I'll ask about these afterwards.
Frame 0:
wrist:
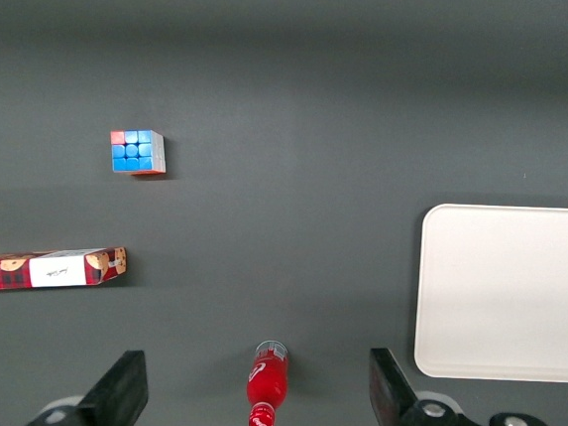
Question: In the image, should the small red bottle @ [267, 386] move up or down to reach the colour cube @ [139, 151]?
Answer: up

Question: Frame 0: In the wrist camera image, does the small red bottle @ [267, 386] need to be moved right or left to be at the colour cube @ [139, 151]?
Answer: left

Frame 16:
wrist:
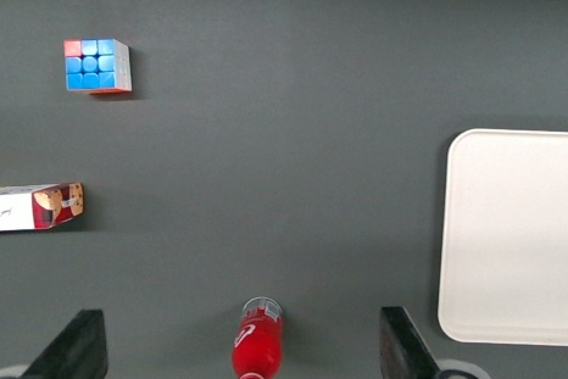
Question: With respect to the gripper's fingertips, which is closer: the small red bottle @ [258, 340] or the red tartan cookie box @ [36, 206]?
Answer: the small red bottle

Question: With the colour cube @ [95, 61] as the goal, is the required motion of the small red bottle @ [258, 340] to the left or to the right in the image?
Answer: left

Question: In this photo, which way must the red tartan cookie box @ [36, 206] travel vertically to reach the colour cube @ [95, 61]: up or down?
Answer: up

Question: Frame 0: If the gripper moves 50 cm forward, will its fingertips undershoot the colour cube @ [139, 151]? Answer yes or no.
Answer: no

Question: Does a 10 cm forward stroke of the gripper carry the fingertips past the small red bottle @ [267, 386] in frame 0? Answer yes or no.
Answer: no

